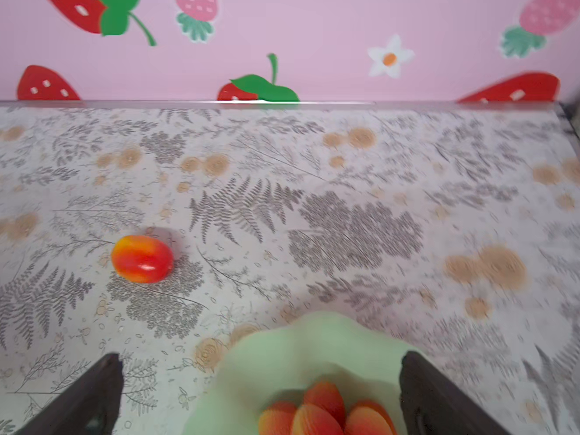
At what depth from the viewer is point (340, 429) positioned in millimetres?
215

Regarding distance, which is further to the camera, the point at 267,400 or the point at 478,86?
the point at 478,86

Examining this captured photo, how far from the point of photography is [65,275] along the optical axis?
13.94 inches

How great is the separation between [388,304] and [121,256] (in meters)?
0.30

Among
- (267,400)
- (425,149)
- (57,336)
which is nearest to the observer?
(267,400)

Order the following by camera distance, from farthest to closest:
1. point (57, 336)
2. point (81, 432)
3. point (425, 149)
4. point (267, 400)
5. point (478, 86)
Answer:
1. point (478, 86)
2. point (425, 149)
3. point (57, 336)
4. point (267, 400)
5. point (81, 432)

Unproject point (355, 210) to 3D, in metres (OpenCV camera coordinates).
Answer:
(0.080, -0.009, 0.381)

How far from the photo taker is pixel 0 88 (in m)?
0.53

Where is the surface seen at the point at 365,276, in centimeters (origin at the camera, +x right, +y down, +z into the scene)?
(8.1, 6.0, 33.9)

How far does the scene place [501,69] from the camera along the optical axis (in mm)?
436

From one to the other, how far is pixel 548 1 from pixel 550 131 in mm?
149

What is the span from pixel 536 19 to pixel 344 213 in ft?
1.06

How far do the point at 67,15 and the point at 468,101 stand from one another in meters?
0.64

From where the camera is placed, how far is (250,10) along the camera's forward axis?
0.39 m

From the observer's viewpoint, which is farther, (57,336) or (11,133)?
(11,133)

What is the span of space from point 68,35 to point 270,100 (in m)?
0.35

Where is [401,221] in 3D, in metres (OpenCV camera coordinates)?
(0.131, 0.004, 0.370)

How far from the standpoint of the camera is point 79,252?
36.9cm

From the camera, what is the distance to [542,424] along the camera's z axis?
0.28 metres

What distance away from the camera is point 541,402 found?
0.28 meters

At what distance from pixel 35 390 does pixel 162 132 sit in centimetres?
35.4

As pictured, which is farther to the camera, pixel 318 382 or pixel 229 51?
pixel 229 51

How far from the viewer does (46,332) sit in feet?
1.06
